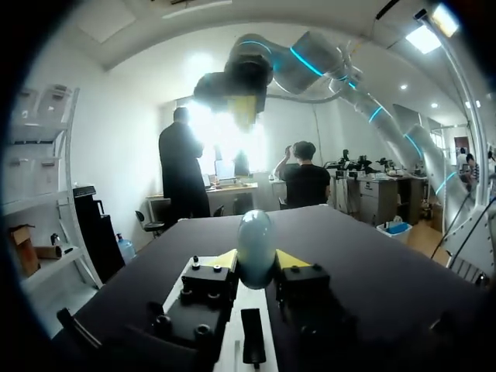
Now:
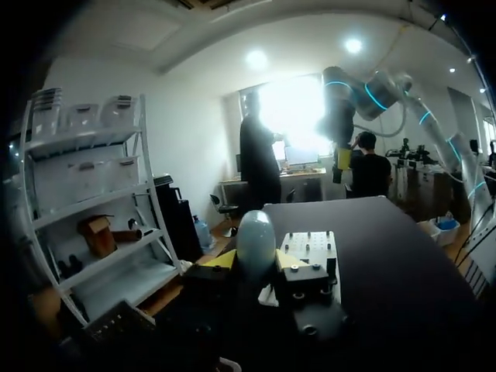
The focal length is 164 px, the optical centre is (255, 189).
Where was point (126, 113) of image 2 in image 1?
[59, 106]
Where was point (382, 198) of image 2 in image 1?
[325, 207]
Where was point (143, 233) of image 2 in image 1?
[64, 251]
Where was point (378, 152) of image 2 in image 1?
[316, 163]
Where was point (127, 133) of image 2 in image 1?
[56, 131]
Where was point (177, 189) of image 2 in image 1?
[99, 202]
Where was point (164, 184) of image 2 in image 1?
[87, 194]
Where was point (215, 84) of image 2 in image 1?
[154, 90]
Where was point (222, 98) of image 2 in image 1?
[159, 107]
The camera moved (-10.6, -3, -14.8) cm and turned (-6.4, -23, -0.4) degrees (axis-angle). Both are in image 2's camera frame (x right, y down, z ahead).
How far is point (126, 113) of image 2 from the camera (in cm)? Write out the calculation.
Match in image 1: (59, 106)
Lens distortion: too large to triangulate
Depth by eye ≈ 88.1 cm
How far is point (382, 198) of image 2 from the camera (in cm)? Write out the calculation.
Match in image 1: (325, 207)
Lens distortion: too large to triangulate
Depth by eye ≈ 64.6 cm
